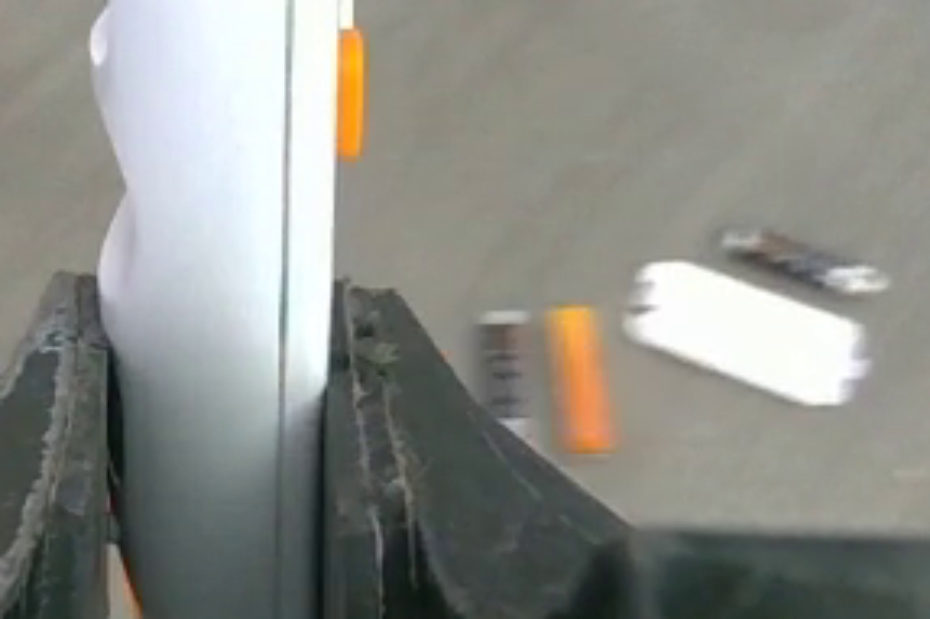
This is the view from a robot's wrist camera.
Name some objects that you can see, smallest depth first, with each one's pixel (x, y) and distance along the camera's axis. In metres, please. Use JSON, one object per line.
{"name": "orange plastic piece", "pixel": [584, 416], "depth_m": 0.397}
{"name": "white plastic piece", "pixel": [769, 341], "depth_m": 0.409}

